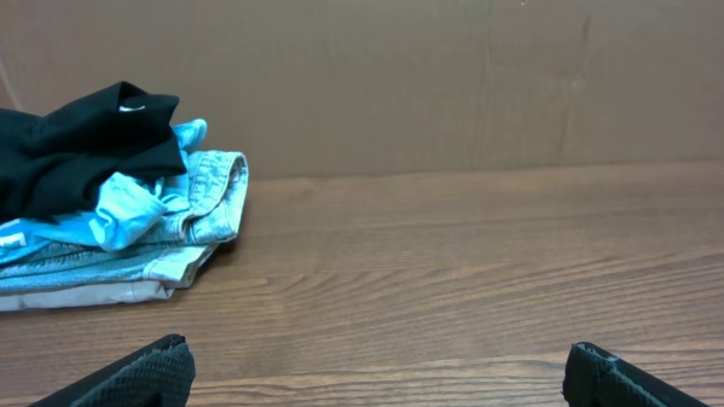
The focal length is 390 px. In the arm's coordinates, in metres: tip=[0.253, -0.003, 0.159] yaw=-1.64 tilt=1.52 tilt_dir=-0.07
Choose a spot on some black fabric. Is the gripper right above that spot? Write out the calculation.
Black fabric: pixel (61, 150)
Going straight down, the gripper lands: below the picture
Offset right in the picture ~ -0.292 m
Offset up in the picture ~ 0.272 m
Picture right, in the arm's axes = (cos(yaw), sin(yaw)) = (cos(-1.64), sin(-1.64)) = (-0.069, -0.998)
Picture up, in the arm's axes = (-sin(yaw), cos(yaw)) = (0.998, -0.069)
Move = offset right * picture right + offset up * picture up = -0.292 * (-0.069, -0.998) + 0.272 * (0.998, -0.069) = (0.292, 0.273) m
Goal = tip + move = (0.253, -0.003) + (0.292, 0.273) = (0.545, 0.270) m
Distance to move = sqrt(0.292**2 + 0.273**2) = 0.400 m
Lined up (within 0.02 m)? 0.400 >= 0.02, so no
